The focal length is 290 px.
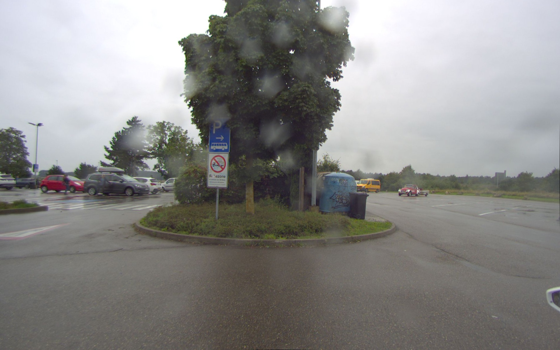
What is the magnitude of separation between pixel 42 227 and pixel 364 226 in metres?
8.97

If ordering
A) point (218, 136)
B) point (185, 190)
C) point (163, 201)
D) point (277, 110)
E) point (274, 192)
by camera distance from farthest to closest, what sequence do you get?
point (274, 192), point (185, 190), point (163, 201), point (277, 110), point (218, 136)

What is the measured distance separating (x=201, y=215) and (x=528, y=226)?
1180cm

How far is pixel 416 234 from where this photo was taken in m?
8.01

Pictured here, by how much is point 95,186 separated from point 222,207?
16.6 m

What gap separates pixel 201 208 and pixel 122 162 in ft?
187

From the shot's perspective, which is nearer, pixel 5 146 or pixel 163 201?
pixel 163 201

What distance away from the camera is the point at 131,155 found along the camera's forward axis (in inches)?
2329

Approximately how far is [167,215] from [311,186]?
5585 mm

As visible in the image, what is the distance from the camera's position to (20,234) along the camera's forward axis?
696cm

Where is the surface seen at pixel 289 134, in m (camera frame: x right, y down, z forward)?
(0.22, -1.17, 8.22)

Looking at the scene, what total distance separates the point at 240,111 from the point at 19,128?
72.3 m

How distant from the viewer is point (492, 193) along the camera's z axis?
46.0 meters

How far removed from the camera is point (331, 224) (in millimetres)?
7493

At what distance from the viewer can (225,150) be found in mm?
7614

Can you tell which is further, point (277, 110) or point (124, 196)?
point (124, 196)

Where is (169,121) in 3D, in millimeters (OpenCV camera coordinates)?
(-25112, -11952, 63882)

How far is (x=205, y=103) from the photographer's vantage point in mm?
7273

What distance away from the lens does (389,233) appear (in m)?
8.08

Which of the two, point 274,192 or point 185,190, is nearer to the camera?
point 185,190

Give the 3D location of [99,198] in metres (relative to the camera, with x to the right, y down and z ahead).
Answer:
(-13.60, 1.51, 21.45)

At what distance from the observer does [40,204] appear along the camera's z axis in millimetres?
12684

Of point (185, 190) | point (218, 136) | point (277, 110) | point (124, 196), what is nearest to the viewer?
point (218, 136)
